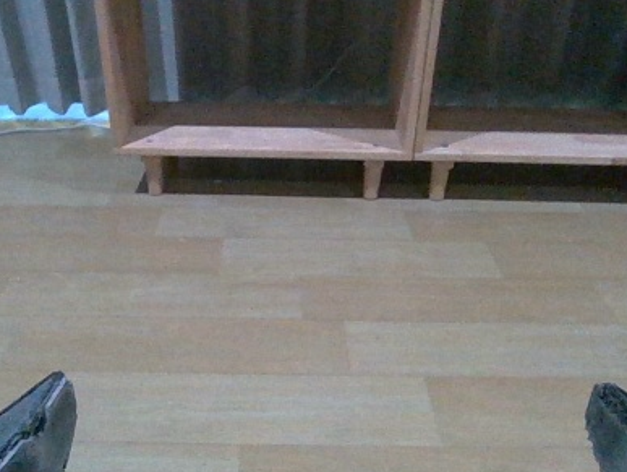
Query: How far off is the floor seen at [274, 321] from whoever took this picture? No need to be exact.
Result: Around 0.96 meters.
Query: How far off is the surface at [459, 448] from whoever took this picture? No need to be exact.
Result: Around 0.77 meters.
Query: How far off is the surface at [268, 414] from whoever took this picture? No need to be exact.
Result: Around 0.80 meters.
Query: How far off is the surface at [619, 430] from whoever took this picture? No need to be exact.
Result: Around 0.10 meters.
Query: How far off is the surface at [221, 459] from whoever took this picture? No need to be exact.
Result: Around 0.73 meters.
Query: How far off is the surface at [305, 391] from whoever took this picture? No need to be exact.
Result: Around 0.84 meters.
